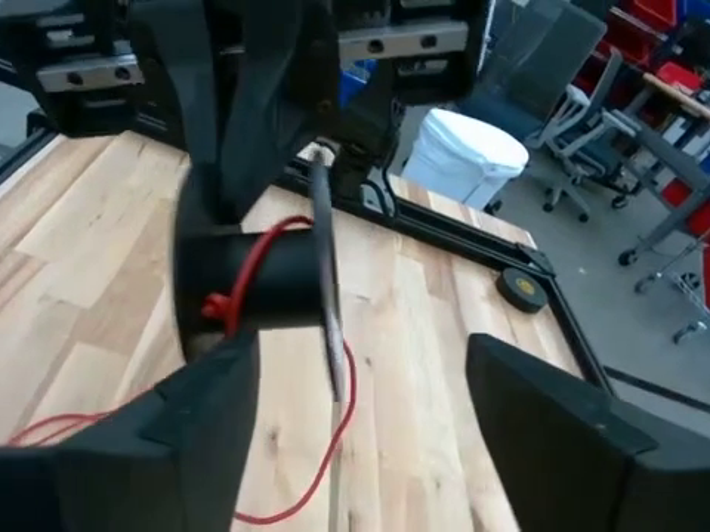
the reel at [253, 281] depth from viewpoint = 11.4 cm
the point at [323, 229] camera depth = 11.8 cm
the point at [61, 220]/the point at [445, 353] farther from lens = the point at [445, 353]
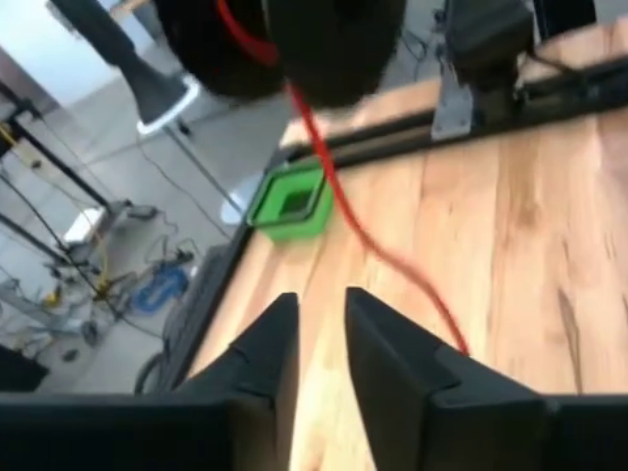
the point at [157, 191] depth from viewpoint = 289.6 cm
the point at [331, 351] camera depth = 46.2 cm
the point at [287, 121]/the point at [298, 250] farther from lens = the point at [287, 121]
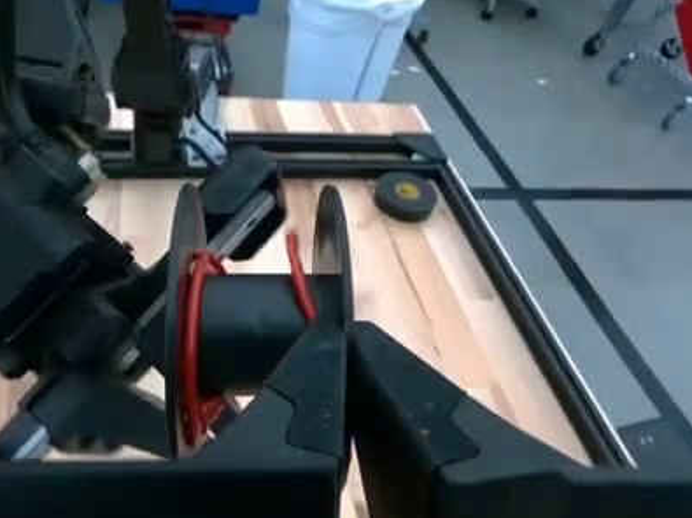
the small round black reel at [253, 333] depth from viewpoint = 12.1 cm
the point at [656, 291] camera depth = 196.3 cm
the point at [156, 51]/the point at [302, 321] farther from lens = the point at [156, 51]
